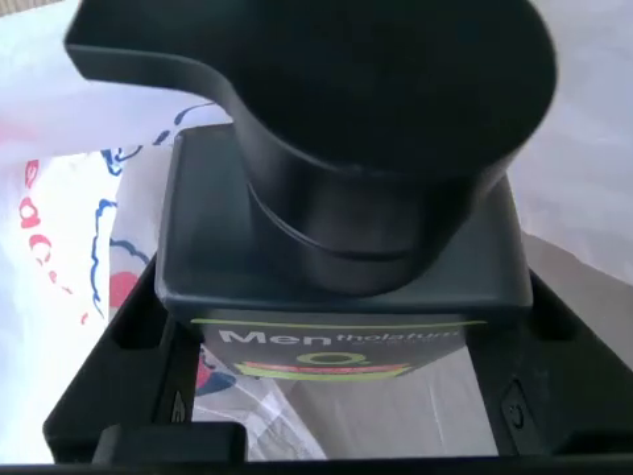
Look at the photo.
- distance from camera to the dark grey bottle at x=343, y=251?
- Roughly 5.7 centimetres.
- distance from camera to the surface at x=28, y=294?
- Roughly 20.2 centimetres.
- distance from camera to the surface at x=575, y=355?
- Roughly 7.9 centimetres.
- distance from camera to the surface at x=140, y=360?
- Roughly 7.6 centimetres.
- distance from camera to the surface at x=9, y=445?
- Roughly 19.4 centimetres.
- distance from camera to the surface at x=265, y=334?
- Roughly 8.5 centimetres.
